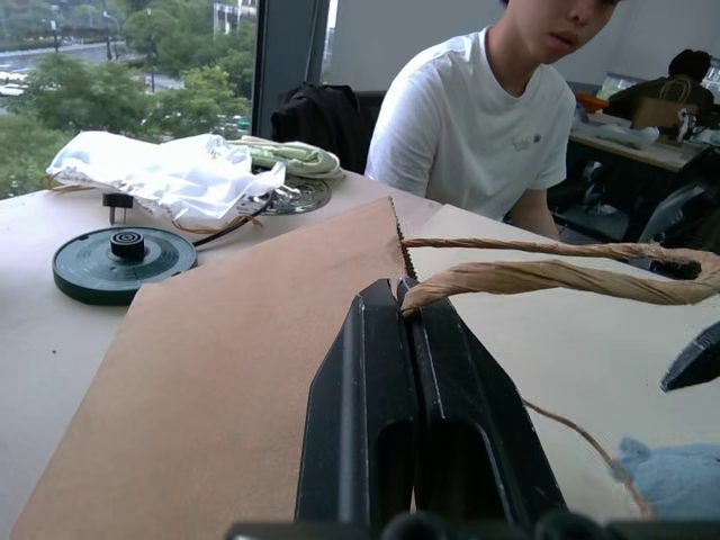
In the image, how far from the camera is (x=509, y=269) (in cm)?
7.6

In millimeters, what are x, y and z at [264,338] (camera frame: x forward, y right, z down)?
(142, -30, 20)

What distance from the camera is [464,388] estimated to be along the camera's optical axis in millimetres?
62

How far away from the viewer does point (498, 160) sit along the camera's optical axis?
874 mm

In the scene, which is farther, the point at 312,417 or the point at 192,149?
the point at 192,149

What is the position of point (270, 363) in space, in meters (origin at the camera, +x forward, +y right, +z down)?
(0.129, -0.025, 0.026)

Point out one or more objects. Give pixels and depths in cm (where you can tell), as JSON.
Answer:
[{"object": "white shirt", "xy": [484, 113], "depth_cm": 83.3}, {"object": "cord handle", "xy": [540, 276]}]

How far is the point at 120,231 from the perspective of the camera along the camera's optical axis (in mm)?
451

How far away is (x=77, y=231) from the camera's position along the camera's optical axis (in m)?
0.483

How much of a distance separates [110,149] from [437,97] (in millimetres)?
552

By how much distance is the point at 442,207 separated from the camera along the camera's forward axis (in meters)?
0.772

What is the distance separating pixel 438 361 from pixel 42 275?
0.459m

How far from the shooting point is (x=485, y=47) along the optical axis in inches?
31.91

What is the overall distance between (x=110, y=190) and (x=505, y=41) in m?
0.695

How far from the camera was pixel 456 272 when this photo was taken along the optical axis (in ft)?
0.258

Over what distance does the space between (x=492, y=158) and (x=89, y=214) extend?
0.696 metres

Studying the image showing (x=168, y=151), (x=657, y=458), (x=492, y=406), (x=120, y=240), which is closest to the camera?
(x=492, y=406)
